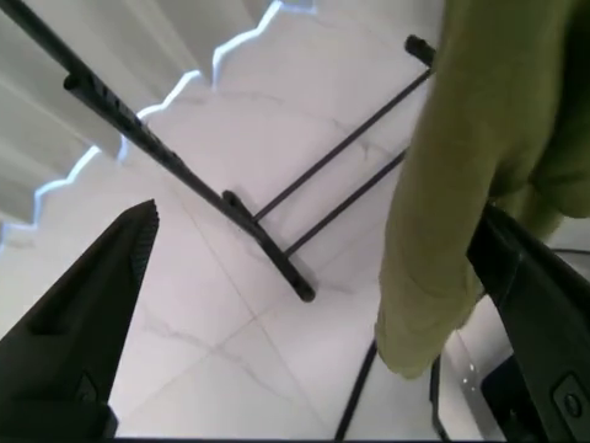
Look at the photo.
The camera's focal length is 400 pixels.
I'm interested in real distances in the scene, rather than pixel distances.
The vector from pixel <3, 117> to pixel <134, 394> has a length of 0.857 meters.
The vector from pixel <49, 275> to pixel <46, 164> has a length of 0.367 meters.
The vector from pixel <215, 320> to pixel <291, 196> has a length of 0.408 meters.
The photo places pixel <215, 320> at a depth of 1.084 meters.
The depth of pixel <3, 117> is 1.070 meters.
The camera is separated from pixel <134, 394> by 1.065 meters.
